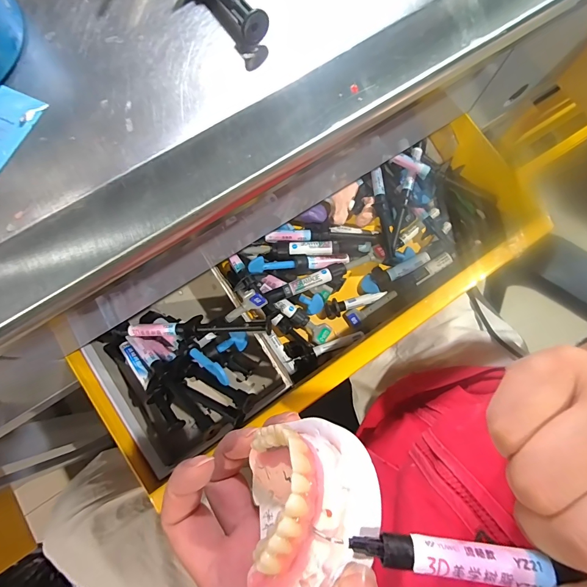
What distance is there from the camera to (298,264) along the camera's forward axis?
1.044 feet

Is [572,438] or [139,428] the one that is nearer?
[572,438]

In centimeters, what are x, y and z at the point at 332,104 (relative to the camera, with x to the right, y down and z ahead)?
(2.0, -9.7, 17.6)

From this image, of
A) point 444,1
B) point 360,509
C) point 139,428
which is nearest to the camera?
point 360,509

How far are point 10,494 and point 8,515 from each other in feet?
0.098

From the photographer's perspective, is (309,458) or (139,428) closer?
(309,458)

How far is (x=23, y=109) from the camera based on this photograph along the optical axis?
6.55 inches

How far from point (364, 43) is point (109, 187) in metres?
0.146

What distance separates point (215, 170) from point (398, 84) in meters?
0.108

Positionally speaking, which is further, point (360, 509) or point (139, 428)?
point (139, 428)

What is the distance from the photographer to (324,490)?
132mm

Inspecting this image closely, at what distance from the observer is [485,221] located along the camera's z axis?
1.116 feet

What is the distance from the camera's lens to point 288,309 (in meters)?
0.324

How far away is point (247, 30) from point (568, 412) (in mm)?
206

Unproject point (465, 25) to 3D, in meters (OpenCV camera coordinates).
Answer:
(0.094, -0.146, 0.187)

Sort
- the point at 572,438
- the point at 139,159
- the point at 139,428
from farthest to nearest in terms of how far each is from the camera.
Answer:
the point at 139,428 > the point at 139,159 > the point at 572,438

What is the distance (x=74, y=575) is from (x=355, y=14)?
58.7 centimetres

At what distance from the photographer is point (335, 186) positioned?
35.3cm

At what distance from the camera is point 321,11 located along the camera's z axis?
0.191 m

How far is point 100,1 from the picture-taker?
18.3cm

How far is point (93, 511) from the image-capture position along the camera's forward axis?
391 mm

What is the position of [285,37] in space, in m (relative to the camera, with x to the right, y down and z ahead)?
(-0.004, -0.137, 0.185)

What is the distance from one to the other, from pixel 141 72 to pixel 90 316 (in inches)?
8.21
